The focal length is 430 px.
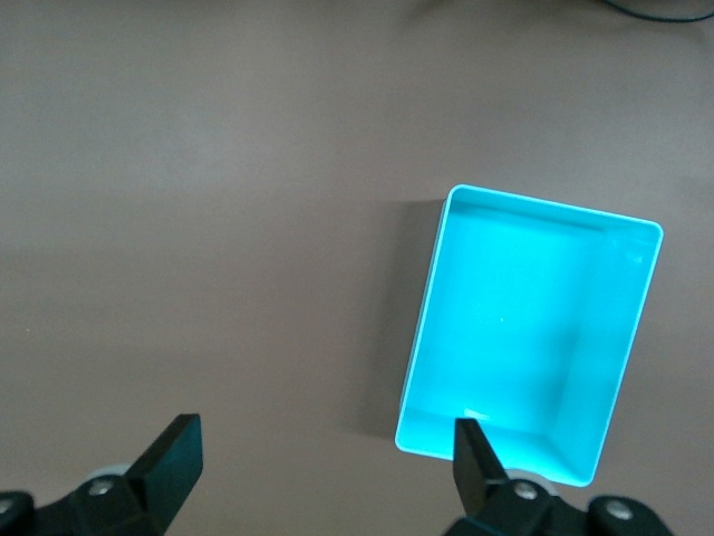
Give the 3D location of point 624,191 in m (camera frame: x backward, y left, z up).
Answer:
(-0.567, -0.350, 0.104)

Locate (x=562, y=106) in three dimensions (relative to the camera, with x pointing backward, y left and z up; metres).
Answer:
(-0.558, -0.265, 0.213)

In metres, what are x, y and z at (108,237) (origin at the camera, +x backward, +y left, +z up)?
(-0.607, 0.355, 0.046)

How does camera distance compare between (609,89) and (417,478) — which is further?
(417,478)

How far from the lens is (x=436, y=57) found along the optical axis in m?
0.56

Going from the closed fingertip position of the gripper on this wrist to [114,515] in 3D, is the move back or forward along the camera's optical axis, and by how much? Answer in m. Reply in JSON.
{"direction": "back", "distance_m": 0.067}

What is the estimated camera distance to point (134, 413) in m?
0.64

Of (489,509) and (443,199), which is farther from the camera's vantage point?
(443,199)

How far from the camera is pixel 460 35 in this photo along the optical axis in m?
0.55

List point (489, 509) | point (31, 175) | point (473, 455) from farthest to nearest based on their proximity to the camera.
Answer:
point (31, 175)
point (473, 455)
point (489, 509)

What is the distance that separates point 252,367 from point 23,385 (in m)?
0.35

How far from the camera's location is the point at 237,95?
57.6 cm

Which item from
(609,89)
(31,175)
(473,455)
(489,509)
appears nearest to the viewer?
(489,509)

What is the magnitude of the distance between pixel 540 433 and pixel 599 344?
0.16m

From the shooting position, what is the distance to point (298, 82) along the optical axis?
570 mm

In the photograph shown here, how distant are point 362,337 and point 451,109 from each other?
32.9 centimetres

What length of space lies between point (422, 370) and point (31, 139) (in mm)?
635

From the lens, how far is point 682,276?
1.887 ft

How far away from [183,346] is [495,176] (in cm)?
49.6

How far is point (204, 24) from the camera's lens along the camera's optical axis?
0.57 meters

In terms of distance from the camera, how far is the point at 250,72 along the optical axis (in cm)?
57.2

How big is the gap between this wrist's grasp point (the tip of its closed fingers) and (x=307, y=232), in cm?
44.7

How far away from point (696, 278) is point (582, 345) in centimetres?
17.9

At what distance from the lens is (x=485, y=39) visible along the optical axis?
55.3 centimetres

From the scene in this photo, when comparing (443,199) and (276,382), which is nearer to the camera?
(443,199)

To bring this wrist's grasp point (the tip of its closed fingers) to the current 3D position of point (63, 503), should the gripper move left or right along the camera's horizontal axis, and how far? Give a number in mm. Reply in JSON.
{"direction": "left", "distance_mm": 63}

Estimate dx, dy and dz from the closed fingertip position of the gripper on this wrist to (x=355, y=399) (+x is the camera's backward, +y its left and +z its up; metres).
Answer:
(-0.453, -0.005, -0.125)
